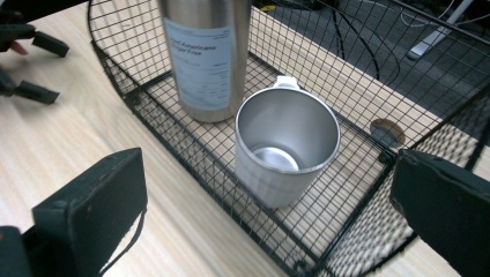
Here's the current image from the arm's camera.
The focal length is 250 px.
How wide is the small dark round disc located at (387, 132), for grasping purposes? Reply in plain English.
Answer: The small dark round disc located at (387, 132) is roughly 50 millimetres across.
